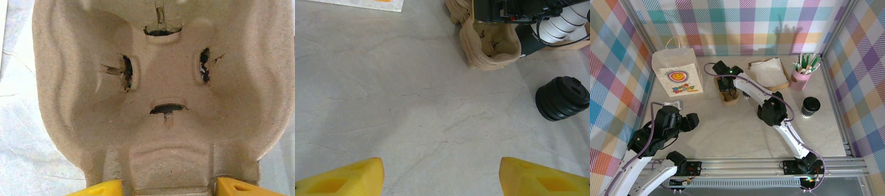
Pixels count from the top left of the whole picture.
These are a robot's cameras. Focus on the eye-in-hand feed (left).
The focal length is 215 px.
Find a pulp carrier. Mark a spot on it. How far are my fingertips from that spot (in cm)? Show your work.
Where the fingertips would meet: at (168, 190), depth ≈ 9.3 cm
Pulp carrier: at (168, 60), depth ≈ 12.6 cm
Forward = object depth - fingertip depth = 12.6 - 9.3 = 3.3 cm
Right of the fingertips ≈ 0.0 cm
Down from the fingertips ≈ -6.4 cm
Total distance = √(forward² + right² + down²) = √(3.3² + 0.0² + (-6.4)²) = 7.2 cm
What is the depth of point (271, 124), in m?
0.086
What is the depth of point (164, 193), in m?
0.087
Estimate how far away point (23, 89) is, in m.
0.170
